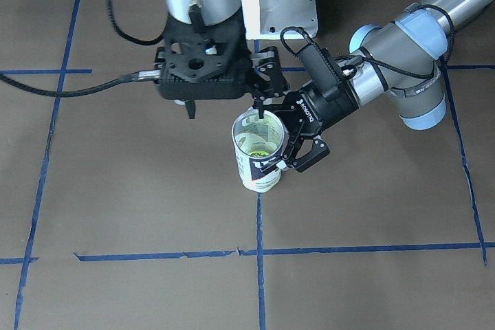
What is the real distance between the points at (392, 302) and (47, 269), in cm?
58.9
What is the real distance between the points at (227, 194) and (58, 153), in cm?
32.8
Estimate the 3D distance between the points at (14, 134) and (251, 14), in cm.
52.7
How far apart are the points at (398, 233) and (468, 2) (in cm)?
41.4
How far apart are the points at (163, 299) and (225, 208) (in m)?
0.191
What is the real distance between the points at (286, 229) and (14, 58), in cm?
67.0
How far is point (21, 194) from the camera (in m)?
0.856
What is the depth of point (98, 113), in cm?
93.1
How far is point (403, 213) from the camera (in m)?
0.878
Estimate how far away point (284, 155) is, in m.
0.702
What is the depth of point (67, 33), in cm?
101.3
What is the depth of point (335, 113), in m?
0.689
